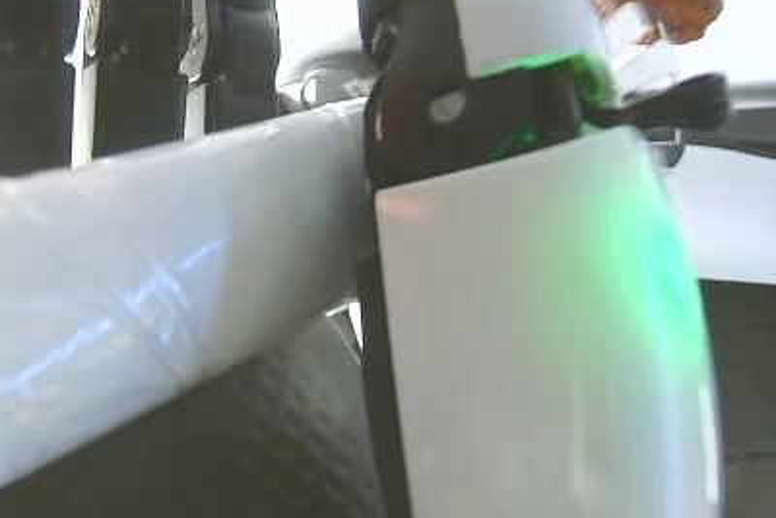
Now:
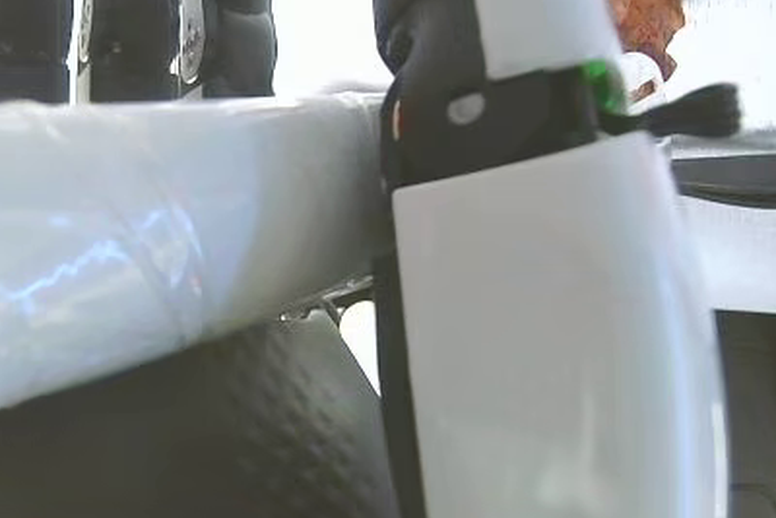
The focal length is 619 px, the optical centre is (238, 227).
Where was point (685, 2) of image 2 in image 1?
out of view
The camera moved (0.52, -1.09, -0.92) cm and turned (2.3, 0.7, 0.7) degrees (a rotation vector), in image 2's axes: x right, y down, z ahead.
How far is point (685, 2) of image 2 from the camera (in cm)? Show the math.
Match in image 1: out of view, so can't triangulate
Estimated depth ≈ 19.0 cm
